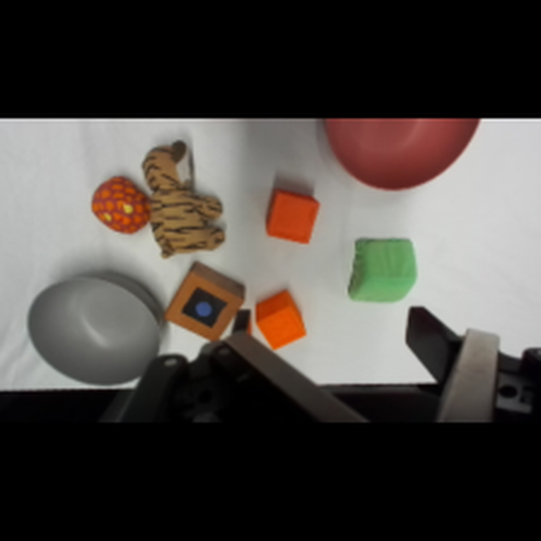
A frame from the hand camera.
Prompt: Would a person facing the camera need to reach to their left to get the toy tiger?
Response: No

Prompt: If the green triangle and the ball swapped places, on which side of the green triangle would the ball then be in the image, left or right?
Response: Right

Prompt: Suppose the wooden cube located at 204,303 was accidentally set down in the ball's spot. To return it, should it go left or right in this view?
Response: Right

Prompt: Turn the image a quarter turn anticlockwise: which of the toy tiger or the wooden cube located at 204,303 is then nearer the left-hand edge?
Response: The toy tiger

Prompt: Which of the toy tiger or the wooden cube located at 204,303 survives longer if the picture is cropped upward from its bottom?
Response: The toy tiger

